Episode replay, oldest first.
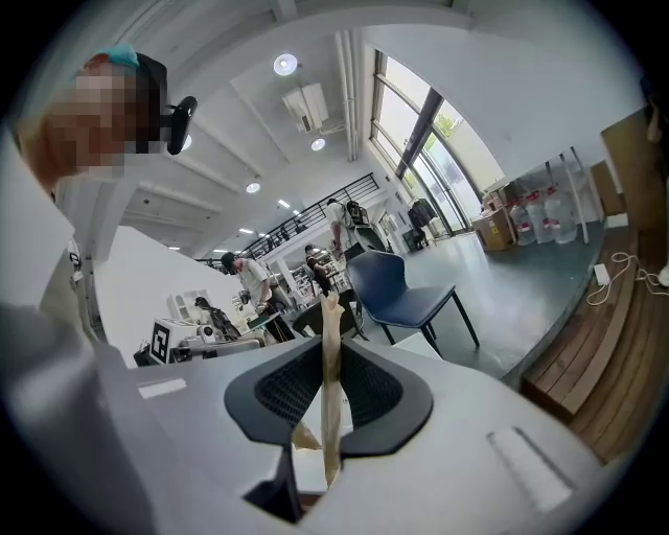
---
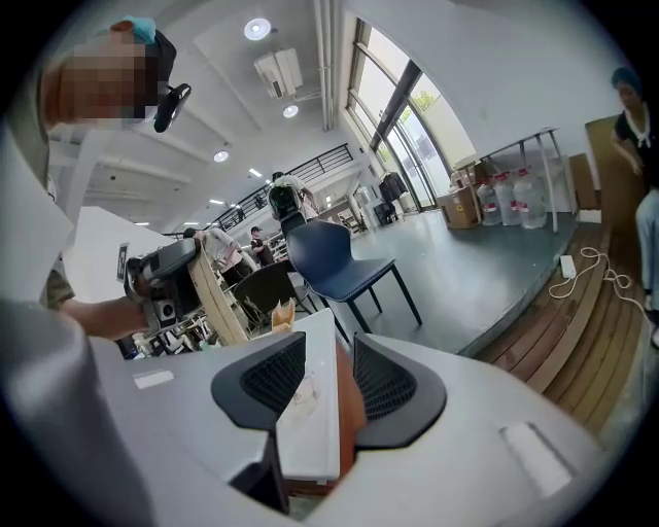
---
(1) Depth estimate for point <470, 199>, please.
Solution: 4.6 feet.
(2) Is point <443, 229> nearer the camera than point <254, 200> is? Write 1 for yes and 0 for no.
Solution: 1
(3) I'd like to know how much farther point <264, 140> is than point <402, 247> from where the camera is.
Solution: 9.1 feet.
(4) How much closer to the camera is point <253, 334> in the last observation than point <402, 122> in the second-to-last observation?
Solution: 3.8 feet.
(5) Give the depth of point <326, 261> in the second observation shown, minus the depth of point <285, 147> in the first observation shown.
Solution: -13.0 feet.
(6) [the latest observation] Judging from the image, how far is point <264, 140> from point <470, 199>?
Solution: 22.2 feet.
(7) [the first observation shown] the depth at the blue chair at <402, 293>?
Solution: 3.4 feet.
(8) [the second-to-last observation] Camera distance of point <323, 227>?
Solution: 19.5 feet.
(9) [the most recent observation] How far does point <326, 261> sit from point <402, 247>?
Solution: 5.3 feet.
